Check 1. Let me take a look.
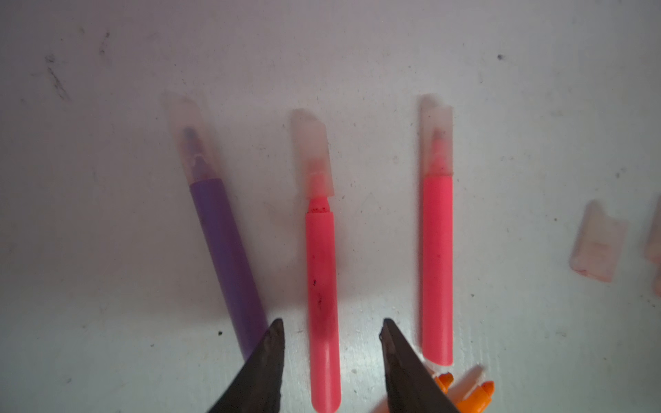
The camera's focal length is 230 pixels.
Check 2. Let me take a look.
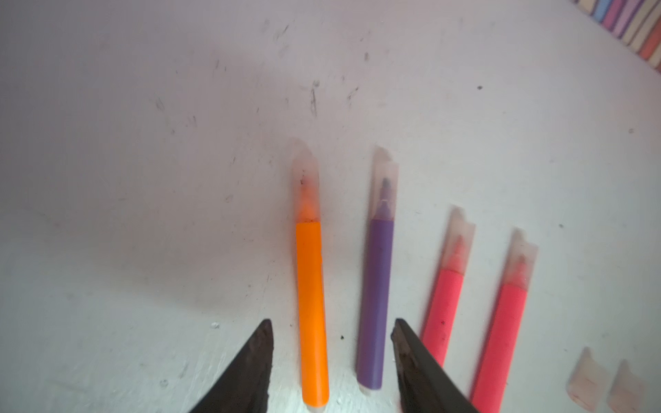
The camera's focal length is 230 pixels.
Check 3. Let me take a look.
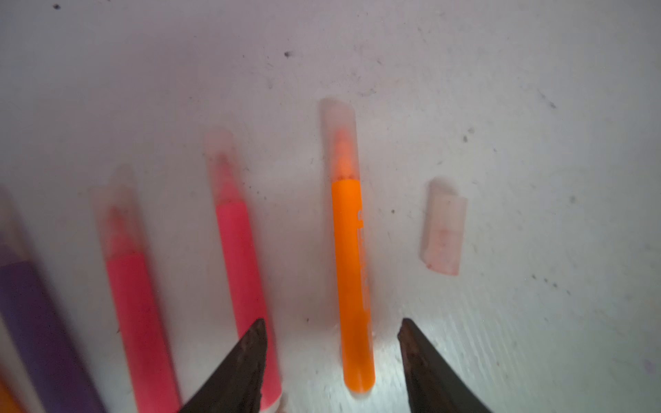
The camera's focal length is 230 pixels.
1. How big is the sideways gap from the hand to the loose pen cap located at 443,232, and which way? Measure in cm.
5.9 centimetres to the right.
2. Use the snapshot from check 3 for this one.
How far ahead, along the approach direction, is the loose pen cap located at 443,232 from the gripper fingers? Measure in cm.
3.9 centimetres.
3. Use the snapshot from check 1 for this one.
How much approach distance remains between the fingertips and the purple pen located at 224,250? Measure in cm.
3.0 centimetres.
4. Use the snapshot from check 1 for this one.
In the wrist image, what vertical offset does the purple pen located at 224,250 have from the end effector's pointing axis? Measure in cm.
1.8 centimetres up.
